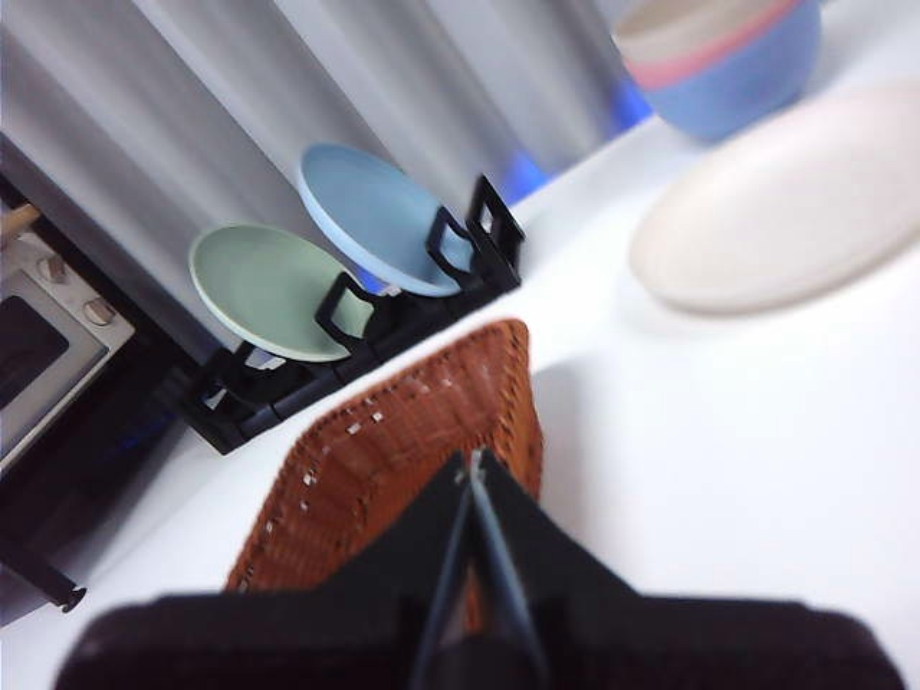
1. Where is the white plate located at (807, 200) relative to my fingertips, in my own frame?
Options: left by 212 mm, up by 7 mm, forward by 312 mm | right by 212 mm, up by 7 mm, forward by 312 mm
right by 212 mm, up by 7 mm, forward by 312 mm
2. How far forward is the basket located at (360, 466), measured from the fingertips along where the gripper points?
Options: 582 mm | 147 mm | 293 mm
293 mm
3. What side-to-side motion aligns the claw with the basket?
Options: right by 79 mm | left by 79 mm
left by 79 mm
